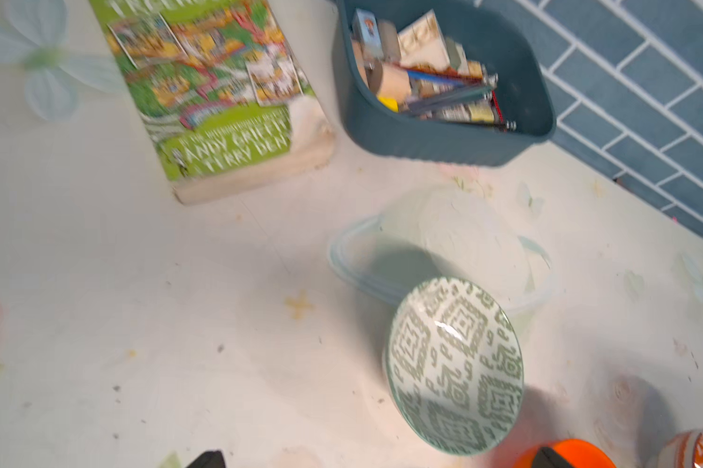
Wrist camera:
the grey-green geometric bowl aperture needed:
111 millimetres
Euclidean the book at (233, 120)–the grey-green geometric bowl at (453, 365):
258 millimetres
